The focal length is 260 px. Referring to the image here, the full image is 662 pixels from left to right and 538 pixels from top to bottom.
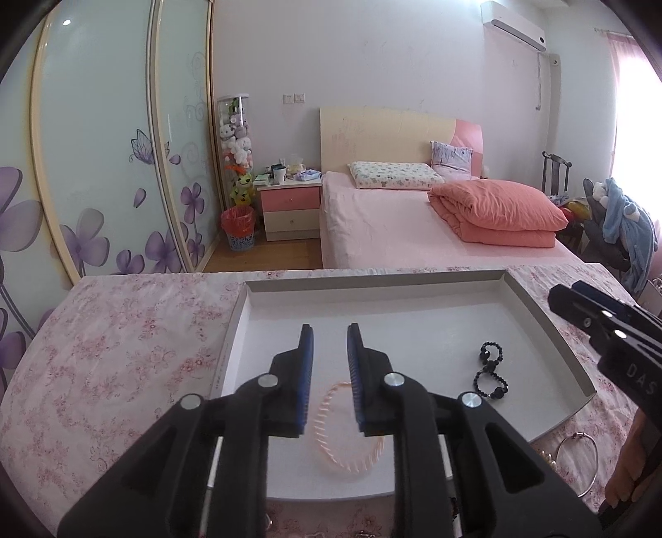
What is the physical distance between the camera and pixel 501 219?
934mm

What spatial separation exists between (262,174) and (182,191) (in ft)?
2.570

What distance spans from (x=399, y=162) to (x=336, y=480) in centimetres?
216.7

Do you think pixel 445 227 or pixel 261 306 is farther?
pixel 445 227

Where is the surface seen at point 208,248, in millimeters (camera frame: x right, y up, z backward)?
(-924, 161, -1782)

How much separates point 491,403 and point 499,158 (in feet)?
8.933

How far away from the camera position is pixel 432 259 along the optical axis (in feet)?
3.095

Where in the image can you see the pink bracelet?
[343,431]

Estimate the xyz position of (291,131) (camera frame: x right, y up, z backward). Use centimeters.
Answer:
(-30.7, 111.8, -182.2)

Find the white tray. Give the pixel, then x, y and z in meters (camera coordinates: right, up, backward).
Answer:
(538, 314), at (0.238, -0.051, -0.215)

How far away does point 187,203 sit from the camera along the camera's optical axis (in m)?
1.434

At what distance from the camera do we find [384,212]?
1.298m

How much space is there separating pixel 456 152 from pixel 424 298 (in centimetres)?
204.7

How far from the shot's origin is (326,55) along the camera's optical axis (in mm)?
1483

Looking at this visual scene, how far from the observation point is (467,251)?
3.245 ft

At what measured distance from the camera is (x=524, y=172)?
206.0 centimetres

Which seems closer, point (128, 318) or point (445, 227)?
point (128, 318)

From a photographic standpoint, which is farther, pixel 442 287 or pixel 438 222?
pixel 438 222

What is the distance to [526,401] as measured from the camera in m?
0.158
